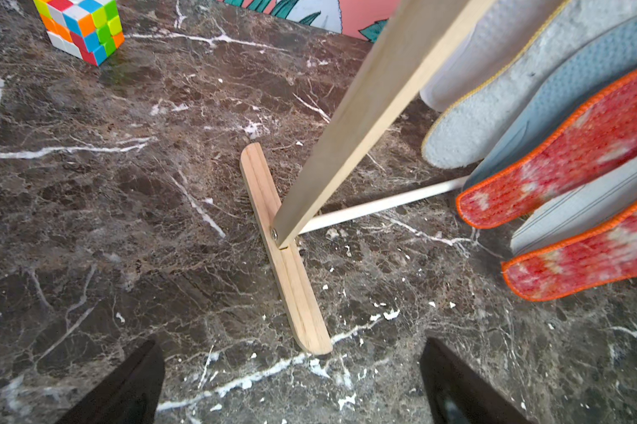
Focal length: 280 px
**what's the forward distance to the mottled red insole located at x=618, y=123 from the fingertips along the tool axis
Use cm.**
That'd be 17.8 centimetres.

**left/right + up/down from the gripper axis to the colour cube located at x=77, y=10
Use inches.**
You'd move 8.8 inches left and 4.6 inches up.

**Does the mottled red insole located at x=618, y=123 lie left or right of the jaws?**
Pretty sure it's right.

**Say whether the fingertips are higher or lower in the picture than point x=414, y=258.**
In the picture, the fingertips appear lower than point x=414, y=258.

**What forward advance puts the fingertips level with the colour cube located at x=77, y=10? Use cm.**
28.6 centimetres from the fingertips.

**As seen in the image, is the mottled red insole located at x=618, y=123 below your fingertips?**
No.

